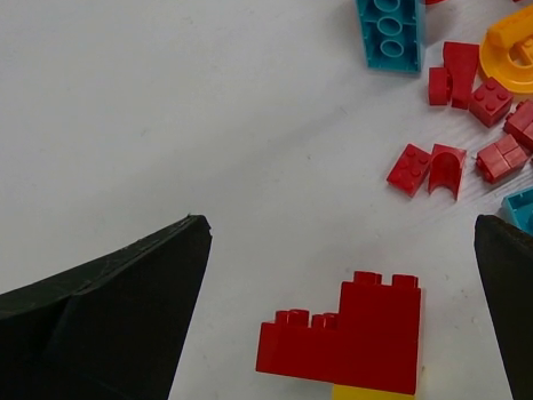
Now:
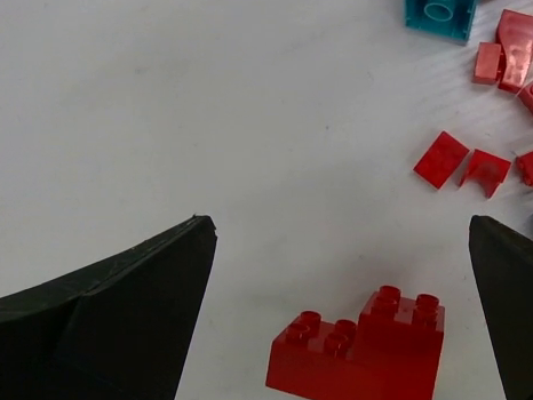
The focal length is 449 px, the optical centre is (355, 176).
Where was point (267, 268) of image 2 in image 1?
[258, 293]
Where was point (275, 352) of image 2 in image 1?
[264, 333]
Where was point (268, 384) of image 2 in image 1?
[258, 369]
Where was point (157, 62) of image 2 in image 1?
[160, 122]
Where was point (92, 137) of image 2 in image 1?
[98, 193]
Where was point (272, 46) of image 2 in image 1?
[259, 97]
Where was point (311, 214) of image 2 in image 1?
[298, 235]
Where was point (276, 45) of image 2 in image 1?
[262, 96]
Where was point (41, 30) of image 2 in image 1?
[62, 109]
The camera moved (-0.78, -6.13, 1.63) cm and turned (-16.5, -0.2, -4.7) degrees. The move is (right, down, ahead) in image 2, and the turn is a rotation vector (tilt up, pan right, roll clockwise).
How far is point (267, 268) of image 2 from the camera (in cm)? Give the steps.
Same point in image 1: (258, 293)
Lens distortion: small
Corrected for the turn = (258, 293) rotated by (16.5, 0.2, 4.7) degrees = (259, 153)
Shift in y = 153 - 268 = -115 px
Pixels from centre = 153 - 176 = -23 px
Depth = (focal length × move down - pixels from centre × move ahead) / shift = (449 × (-6.13) - (-23) × 1.63) / (-115) = (-2752.37 - (-37.49)) / (-115) = -2714.88 / (-115) = 23.6 cm
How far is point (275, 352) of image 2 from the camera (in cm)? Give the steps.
Same point in image 1: (264, 333)
Lens distortion: small
Corrected for the turn = (264, 333) rotated by (16.5, 0.2, 4.7) degrees = (264, 190)
Shift in y = 190 - 352 = -162 px
Pixels from centre = 190 - 176 = 14 px
Depth = (focal length × move down - pixels from centre × move ahead) / shift = (449 × (-6.13) - 14 × 1.63) / (-162) = (-2752.37 - 22.82) / (-162) = -2775.19 / (-162) = 17.1 cm
